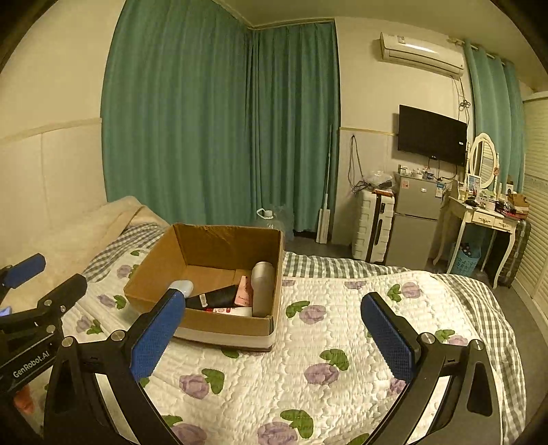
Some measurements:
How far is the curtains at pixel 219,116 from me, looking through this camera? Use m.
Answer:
1.55 m.
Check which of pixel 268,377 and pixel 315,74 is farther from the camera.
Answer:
Pixel 315,74.
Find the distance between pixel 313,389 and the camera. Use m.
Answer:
0.22 m.
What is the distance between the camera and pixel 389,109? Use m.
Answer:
1.51 m.
